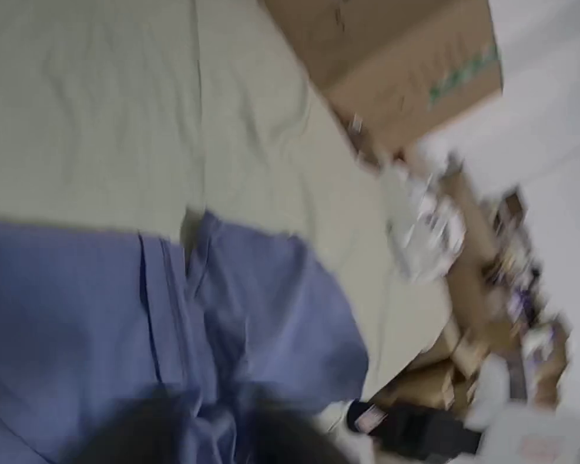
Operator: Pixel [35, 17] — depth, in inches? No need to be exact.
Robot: 8
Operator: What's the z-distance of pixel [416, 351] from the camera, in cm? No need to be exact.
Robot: 63
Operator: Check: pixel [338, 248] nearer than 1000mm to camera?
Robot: yep
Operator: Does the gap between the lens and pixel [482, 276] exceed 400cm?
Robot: nope
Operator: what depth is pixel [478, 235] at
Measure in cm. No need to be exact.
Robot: 159
